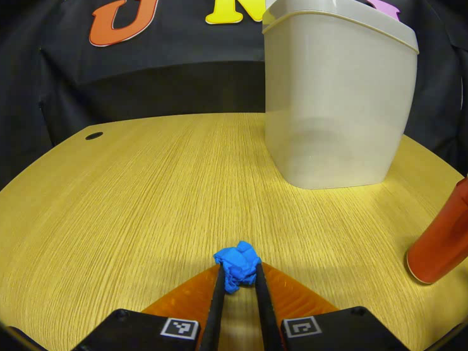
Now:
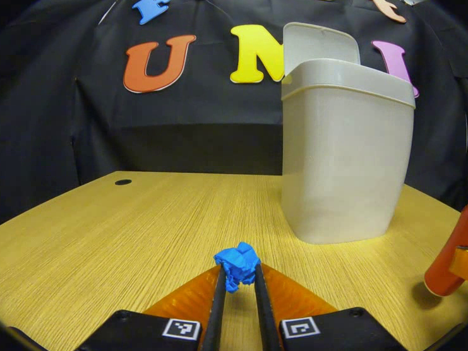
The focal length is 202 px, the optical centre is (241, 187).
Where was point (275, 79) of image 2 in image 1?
[255, 19]
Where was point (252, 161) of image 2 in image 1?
[231, 102]
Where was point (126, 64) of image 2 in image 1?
[92, 24]
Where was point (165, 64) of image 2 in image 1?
[134, 15]
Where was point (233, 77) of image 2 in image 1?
[208, 19]
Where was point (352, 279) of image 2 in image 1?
[349, 234]
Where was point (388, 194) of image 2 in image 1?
[387, 138]
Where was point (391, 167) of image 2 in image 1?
[391, 109]
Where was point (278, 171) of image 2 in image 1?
[261, 108]
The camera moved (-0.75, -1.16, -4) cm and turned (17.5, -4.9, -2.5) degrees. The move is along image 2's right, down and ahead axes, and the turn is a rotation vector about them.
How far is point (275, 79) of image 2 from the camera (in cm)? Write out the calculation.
Same point in image 1: (255, 19)
Lens distortion: too large to triangulate
Depth ≈ 55.6 cm
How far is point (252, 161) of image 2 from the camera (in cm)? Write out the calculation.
Same point in image 1: (231, 102)
Lens distortion: too large to triangulate
Depth ≈ 64.6 cm
